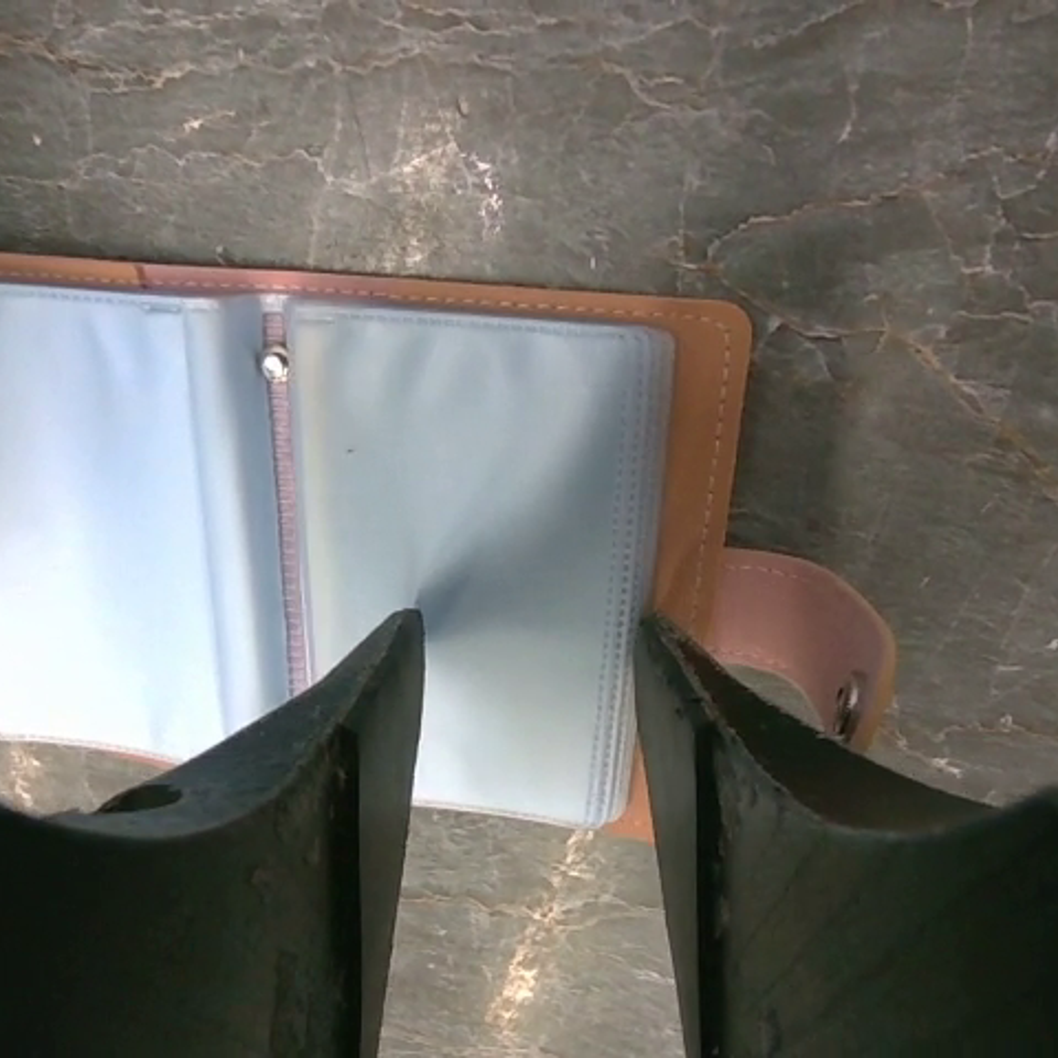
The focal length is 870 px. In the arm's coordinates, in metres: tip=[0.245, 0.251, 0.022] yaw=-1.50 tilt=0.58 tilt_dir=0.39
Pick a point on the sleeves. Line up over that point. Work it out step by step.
Sleeves: pixel (80, 488)
Going straight down, the gripper lands at: (531, 622)
Offset right in the picture: about -0.083 m
Offset up in the picture: about 0.022 m
Picture right, in the arm's axes = (cos(yaw), sin(yaw)) = (cos(-1.50), sin(-1.50)) = (0.071, -0.997)
Picture up, in the arm's axes = (-sin(yaw), cos(yaw)) = (0.997, 0.071)
Move = offset right * picture right + offset up * picture up = -0.083 * (0.071, -0.997) + 0.022 * (0.997, 0.071) = (0.016, 0.084) m
Goal = tip + move = (0.245, 0.251) + (0.016, 0.084) = (0.261, 0.335) m
Length of the move = sqrt(0.016^2 + 0.084^2) = 0.086 m
Lined up before the move (within 0.02 m)? 0.086 >= 0.02, so no
